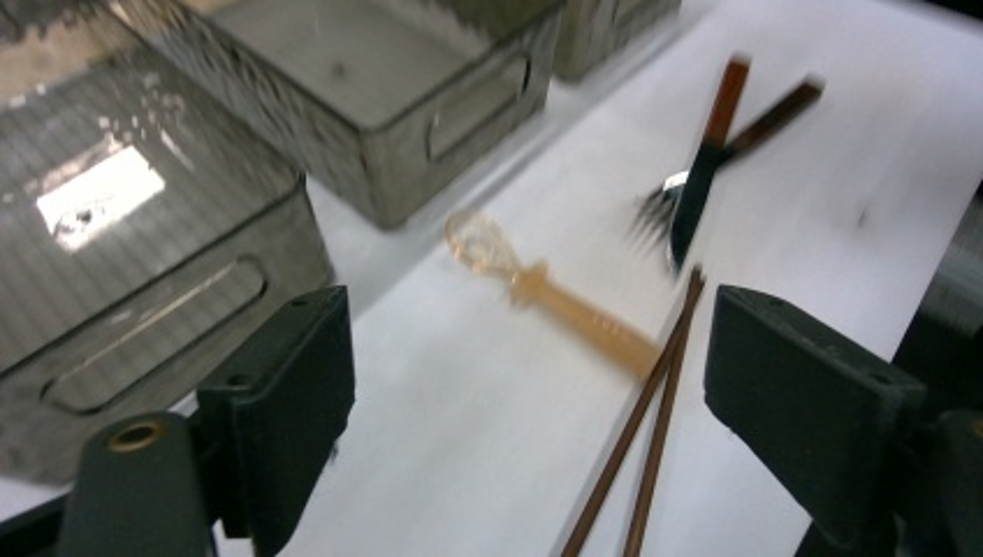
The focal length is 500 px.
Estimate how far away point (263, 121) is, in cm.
29.6
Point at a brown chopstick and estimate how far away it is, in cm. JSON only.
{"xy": [650, 474], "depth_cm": 22.0}
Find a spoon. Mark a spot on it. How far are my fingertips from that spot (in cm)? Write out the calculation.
Where the fingertips would meet: pixel (537, 307), depth ≈ 11.2 cm
Spoon: pixel (478, 244), depth ≈ 28.2 cm
Forward = object depth - fingertip depth = 28.2 - 11.2 = 17.0 cm
Right of the fingertips ≈ -1.6 cm
Down from the fingertips ≈ -2.5 cm
Straight-line distance = √(forward² + right² + down²) = √(17.0² + (-1.6)² + (-2.5)²) = 17.3 cm
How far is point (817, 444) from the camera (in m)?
0.073
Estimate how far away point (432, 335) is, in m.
0.252
